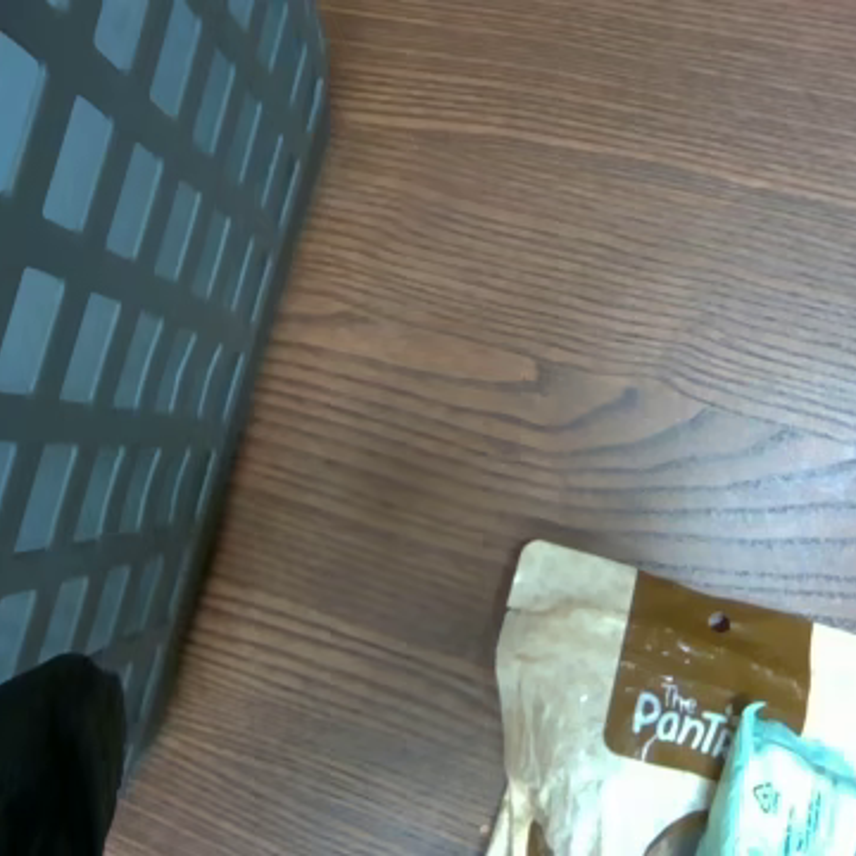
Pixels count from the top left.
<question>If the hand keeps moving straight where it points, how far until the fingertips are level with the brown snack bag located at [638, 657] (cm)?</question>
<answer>About 14.1 centimetres, forward only.</answer>
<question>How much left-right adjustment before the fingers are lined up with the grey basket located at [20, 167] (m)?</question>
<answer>0.086 metres to the left to line up with the grey basket located at [20, 167].</answer>
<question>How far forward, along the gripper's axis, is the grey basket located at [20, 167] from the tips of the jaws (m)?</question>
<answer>Approx. 0.079 metres.</answer>
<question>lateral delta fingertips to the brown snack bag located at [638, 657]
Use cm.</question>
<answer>Something like 5.6 centimetres to the right.</answer>
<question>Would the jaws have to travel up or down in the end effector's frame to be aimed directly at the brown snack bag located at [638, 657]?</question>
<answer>For pointing at the brown snack bag located at [638, 657], the required vertical shift in the tool frame is down.</answer>
